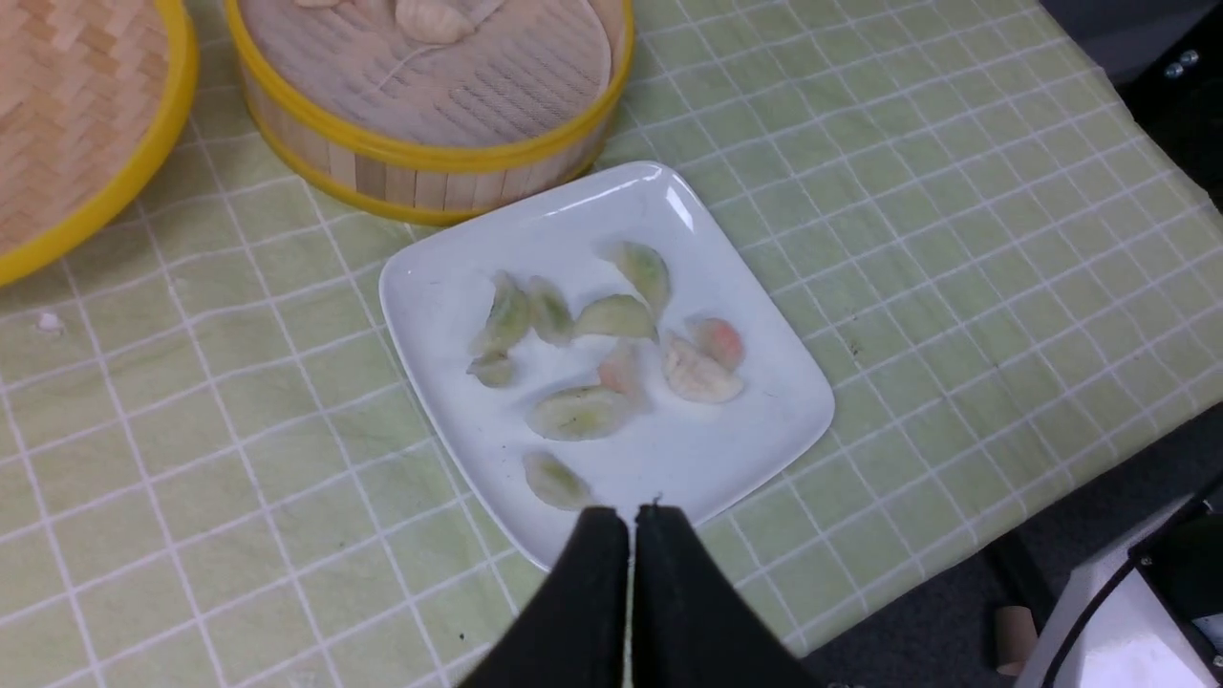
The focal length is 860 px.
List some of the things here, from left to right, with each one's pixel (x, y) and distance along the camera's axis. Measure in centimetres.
- round bamboo steamer: [96, 96]; 49.7 cm
- round bamboo steamer: [375, 173]; 52.2 cm
- white square plate: [436, 293]; 53.3 cm
- white dumpling: [494, 370]; 51.6 cm
- white dumpling: [508, 319]; 52.2 cm
- white dumpling: [552, 482]; 49.1 cm
- white dumpling: [552, 320]; 53.8 cm
- white dumpling: [594, 412]; 51.2 cm
- white dumpling: [619, 372]; 54.1 cm
- white dumpling: [620, 315]; 54.8 cm
- white dumpling: [642, 266]; 57.1 cm
- white dumpling: [695, 376]; 53.7 cm
- white dumpling: [717, 338]; 55.9 cm

